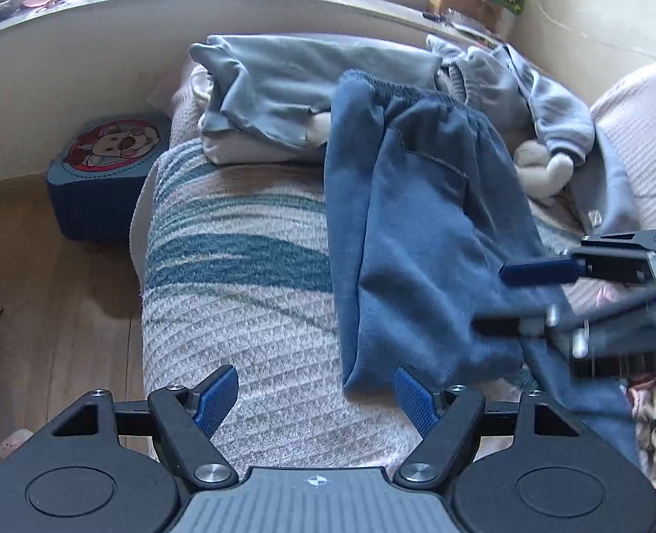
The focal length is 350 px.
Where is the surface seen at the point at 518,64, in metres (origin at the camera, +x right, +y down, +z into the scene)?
(0.367, -0.393, 0.518)

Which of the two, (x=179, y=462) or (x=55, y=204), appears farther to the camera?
(x=55, y=204)

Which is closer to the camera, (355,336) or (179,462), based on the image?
(179,462)

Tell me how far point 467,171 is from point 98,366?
2.124 ft

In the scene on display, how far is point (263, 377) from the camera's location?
0.19 meters

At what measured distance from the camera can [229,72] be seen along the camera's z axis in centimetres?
28.9

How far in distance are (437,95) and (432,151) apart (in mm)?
83

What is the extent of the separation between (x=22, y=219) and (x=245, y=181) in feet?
2.72

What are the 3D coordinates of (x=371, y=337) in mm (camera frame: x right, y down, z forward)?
(26, 42, 204)

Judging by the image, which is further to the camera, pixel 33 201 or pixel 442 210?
pixel 33 201

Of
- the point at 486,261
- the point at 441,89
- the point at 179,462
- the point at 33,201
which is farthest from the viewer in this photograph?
the point at 33,201

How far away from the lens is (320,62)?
35.7 cm

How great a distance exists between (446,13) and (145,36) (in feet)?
3.02

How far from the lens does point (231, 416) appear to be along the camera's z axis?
180mm

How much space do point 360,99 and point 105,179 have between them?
1.499 ft

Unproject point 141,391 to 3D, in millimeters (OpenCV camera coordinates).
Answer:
(-320, 211, 512)

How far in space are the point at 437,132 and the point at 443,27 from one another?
656 mm

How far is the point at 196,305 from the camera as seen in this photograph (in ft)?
0.73

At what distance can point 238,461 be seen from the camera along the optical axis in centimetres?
16.6

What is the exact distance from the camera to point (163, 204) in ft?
0.96

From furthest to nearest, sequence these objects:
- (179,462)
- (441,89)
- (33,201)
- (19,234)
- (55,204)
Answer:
1. (33,201)
2. (19,234)
3. (55,204)
4. (441,89)
5. (179,462)

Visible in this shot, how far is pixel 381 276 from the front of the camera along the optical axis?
0.23 metres

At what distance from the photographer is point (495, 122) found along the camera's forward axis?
0.46 meters
